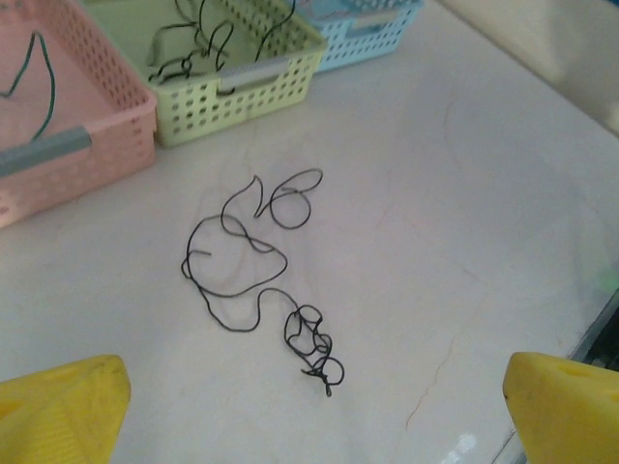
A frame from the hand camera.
Please estimate the fingertips' distance from the small knot at (312, 346). Give it in cm. -> 23.5 centimeters
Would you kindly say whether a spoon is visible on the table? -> No, there is no spoon visible on the table.
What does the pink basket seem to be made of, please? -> Plastic, it seems.
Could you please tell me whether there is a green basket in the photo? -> Yes, there is.
